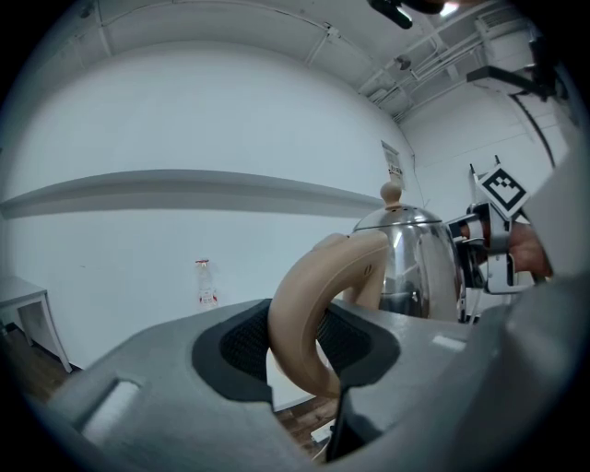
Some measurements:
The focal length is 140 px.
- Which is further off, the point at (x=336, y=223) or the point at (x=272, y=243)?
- The point at (x=336, y=223).
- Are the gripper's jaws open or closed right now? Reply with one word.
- Closed
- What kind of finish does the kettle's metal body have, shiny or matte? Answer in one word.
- Shiny
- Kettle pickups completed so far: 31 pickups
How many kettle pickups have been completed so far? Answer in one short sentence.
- So far, 31 pickups have been completed.
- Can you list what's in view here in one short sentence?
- I can see a shiny metal kettle with a beige handle, black gripper pads, a white table, a black-and-white marker and white walls.
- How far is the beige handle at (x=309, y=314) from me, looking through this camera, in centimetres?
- 8.6 cm.
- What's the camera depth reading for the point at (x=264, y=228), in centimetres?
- 81.8 cm.
